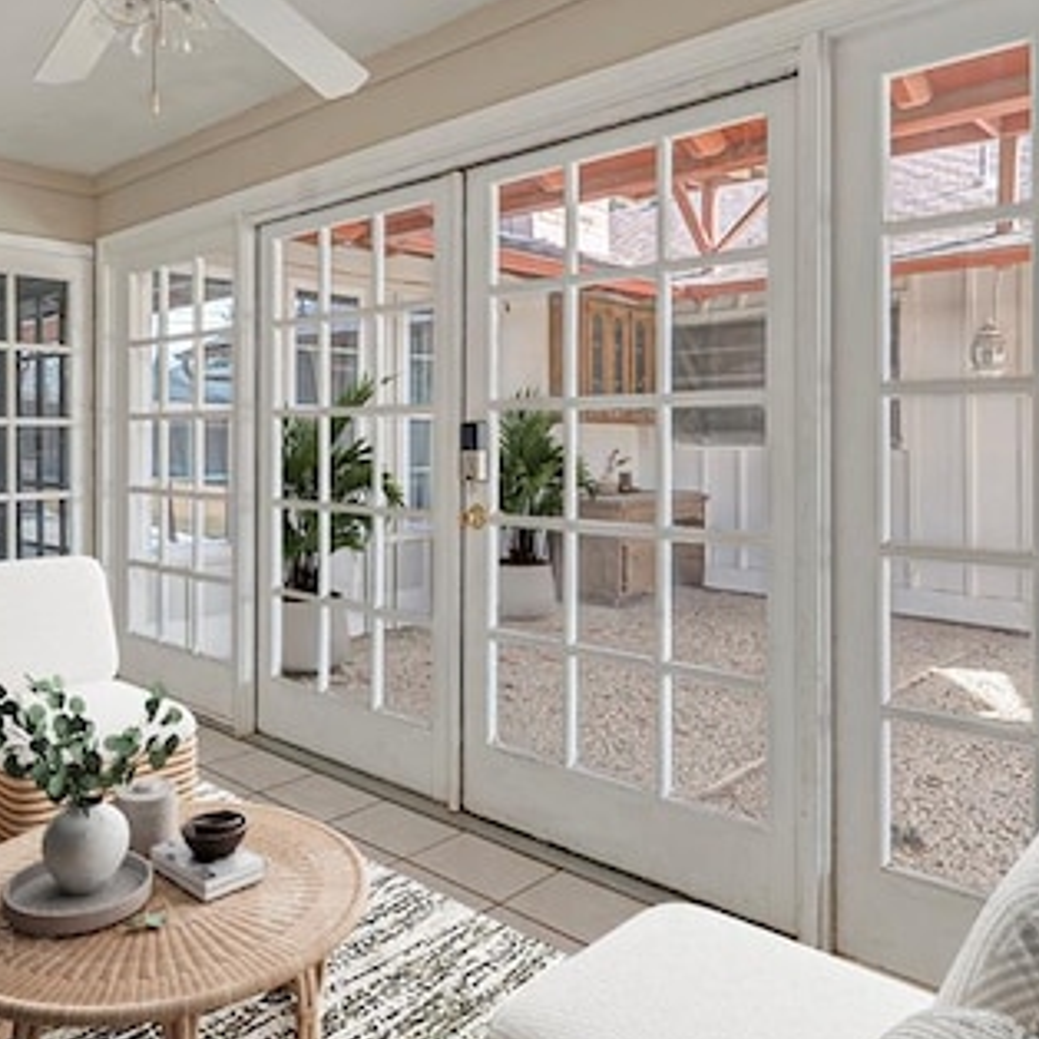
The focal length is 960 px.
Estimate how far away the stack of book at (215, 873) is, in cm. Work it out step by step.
Edge pixels: (150, 858), (266, 872)
True size: about 23.1 cm
Size in pixels = sqrt((266 - 150)^2 + (872 - 858)^2) = 117 px
Distance = focal length * true size / size in pixels = 960 * 23.1 / 117 = 189.5 cm
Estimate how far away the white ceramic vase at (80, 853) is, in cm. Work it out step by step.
Edge pixels: (86, 803), (86, 895)
True size: about 17.1 cm
Size in pixels = 895 - 803 = 92 px
Distance = focal length * true size / size in pixels = 960 * 17.1 / 92 = 178.4 cm
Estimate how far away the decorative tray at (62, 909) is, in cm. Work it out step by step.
Edge pixels: (0, 904), (152, 891)
True size: about 28.2 cm
Size in pixels = sqrt((152 - 0)^2 + (904 - 891)^2) = 153 px
Distance = focal length * true size / size in pixels = 960 * 28.2 / 153 = 176.9 cm
